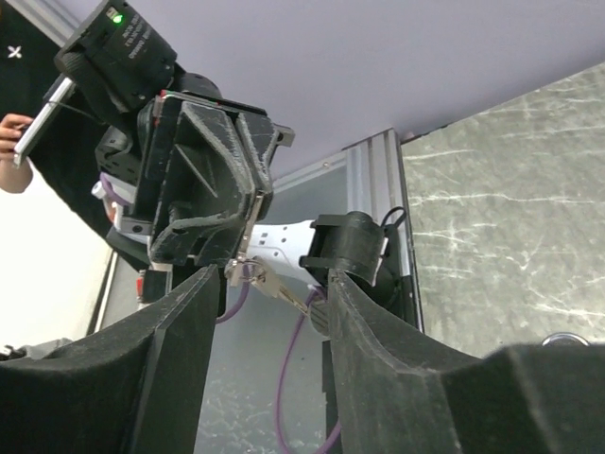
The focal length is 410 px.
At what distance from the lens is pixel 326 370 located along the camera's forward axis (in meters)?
0.52

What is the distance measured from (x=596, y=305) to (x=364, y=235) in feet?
0.75

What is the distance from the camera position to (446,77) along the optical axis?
1.994ft

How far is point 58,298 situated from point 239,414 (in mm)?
2251

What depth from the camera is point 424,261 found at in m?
0.53

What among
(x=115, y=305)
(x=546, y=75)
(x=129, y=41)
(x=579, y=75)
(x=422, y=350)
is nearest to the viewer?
(x=422, y=350)

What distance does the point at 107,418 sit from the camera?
0.193 feet

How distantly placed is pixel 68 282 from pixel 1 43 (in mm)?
1949

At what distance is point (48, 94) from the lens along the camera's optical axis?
77.6cm

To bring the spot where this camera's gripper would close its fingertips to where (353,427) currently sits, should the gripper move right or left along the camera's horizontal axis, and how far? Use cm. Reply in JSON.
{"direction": "right", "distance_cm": 2.3}

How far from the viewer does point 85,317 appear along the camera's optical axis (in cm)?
246.4

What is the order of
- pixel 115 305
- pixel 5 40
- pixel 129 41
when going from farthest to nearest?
pixel 115 305 > pixel 5 40 > pixel 129 41

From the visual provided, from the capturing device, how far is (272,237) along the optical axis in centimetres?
48.2

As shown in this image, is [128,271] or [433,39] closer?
[433,39]

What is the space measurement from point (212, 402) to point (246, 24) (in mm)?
541

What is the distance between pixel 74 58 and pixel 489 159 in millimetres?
502

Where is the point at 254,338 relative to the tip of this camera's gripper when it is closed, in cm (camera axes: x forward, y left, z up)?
(47.2, 6.1, -15.0)

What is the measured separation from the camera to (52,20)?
0.53 m

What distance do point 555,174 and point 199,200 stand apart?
0.46 m

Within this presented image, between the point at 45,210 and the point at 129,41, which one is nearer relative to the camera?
the point at 129,41

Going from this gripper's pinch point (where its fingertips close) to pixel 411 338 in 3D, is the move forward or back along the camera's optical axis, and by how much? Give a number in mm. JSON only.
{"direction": "back", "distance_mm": 65}

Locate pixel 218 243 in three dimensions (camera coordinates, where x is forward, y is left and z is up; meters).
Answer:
(0.233, 0.048, -0.009)

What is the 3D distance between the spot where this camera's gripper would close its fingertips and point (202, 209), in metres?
0.07

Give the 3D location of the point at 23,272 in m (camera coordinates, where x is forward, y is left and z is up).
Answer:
(2.235, 1.574, -0.258)

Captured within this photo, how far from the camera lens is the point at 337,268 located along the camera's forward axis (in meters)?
0.42

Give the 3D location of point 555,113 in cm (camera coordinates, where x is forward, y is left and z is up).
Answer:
(53.7, -32.6, 14.7)
